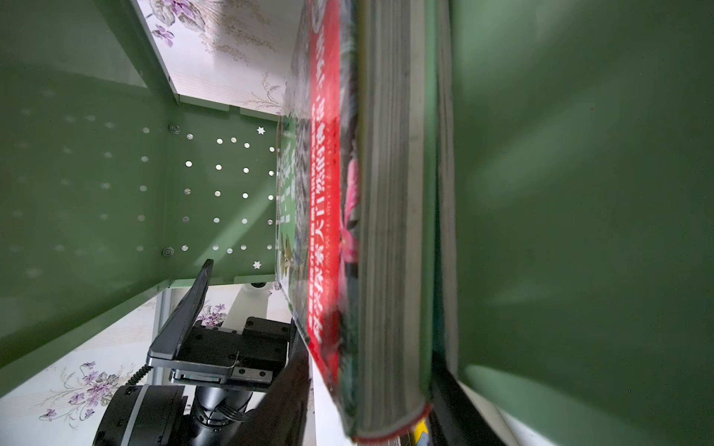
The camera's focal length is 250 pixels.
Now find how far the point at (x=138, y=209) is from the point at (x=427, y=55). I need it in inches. about 10.3in
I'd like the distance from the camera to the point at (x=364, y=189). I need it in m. about 0.069m
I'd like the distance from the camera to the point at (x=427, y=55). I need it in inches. about 3.0in
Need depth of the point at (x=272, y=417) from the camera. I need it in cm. about 6.5cm
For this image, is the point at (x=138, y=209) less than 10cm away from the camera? no
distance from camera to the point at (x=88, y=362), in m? about 0.601m
